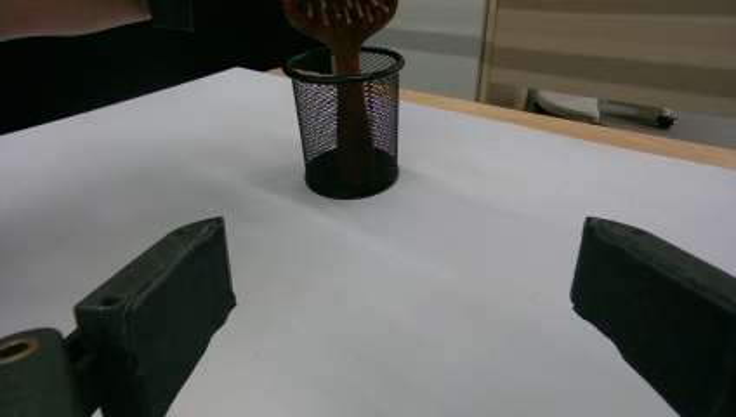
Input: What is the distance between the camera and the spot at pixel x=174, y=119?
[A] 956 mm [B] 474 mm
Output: B
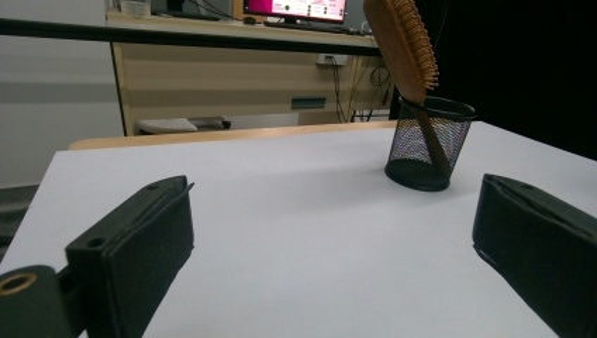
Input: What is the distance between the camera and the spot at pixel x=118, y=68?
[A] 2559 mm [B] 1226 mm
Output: B
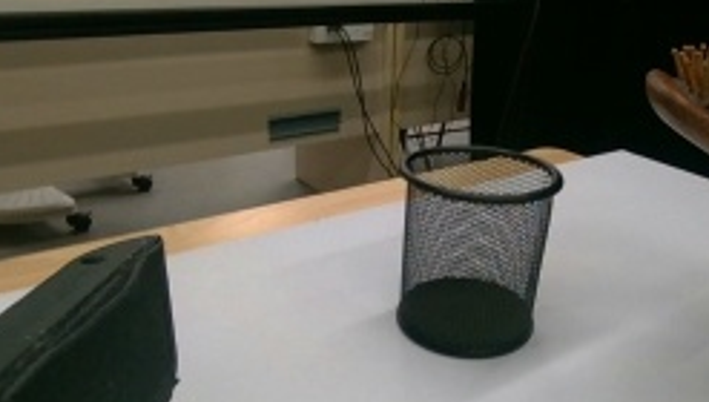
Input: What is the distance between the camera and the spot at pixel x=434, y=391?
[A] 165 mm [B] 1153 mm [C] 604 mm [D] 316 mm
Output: D
